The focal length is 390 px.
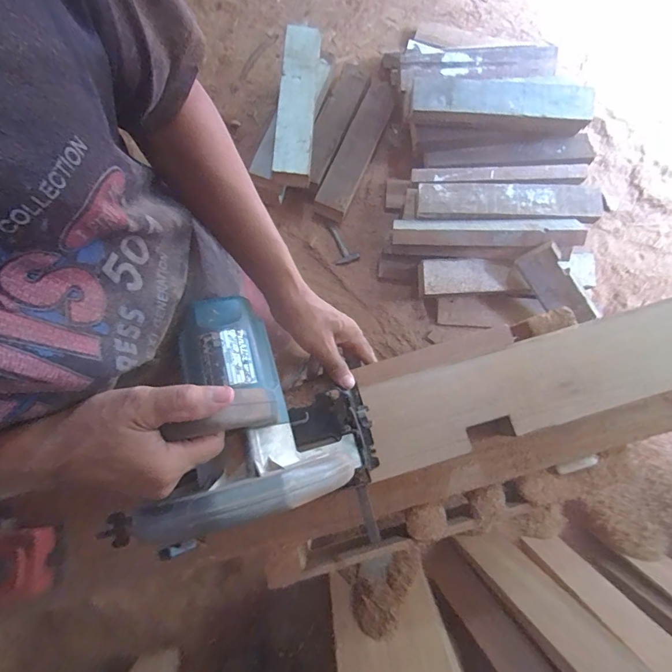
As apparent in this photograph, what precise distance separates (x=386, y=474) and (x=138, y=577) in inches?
37.09

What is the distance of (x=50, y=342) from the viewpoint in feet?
0.848

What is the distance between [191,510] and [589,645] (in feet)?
2.623

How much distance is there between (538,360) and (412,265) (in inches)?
33.22

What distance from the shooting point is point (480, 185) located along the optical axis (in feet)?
3.931

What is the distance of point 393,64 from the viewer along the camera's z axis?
1.421 metres

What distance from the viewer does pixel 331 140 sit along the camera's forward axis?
134.3 cm

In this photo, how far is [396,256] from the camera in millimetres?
1312

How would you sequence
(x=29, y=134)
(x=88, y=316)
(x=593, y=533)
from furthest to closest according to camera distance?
(x=593, y=533) > (x=88, y=316) > (x=29, y=134)

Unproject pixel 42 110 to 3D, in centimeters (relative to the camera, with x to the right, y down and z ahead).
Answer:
(-14.6, -11.2, 19.6)

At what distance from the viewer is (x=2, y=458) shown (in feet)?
0.899

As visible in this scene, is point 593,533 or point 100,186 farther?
point 593,533

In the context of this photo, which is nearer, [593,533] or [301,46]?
[593,533]

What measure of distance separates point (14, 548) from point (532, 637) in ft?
2.977

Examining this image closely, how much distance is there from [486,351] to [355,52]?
150.9cm

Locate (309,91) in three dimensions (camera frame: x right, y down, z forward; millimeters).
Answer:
(-83, -774, 1246)

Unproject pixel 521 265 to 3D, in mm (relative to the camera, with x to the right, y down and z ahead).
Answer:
(541, -207, 1150)

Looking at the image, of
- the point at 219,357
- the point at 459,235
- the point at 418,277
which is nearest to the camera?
the point at 219,357

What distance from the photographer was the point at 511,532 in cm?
100.0

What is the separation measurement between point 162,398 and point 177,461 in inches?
2.00

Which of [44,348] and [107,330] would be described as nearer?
[44,348]

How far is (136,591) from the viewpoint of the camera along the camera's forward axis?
1.036 meters

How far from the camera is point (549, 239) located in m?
1.107
